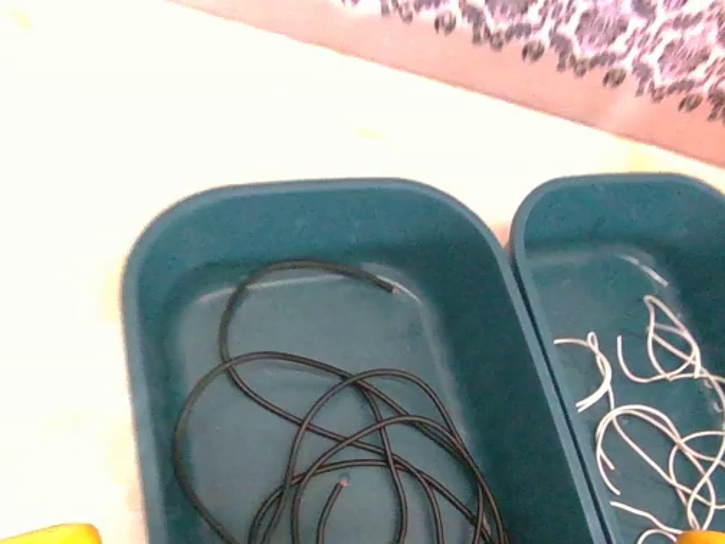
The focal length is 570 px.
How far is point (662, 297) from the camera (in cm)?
36.1
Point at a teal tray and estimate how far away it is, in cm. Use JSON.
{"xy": [455, 327], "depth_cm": 29.6}
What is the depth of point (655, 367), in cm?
34.1
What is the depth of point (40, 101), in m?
0.298
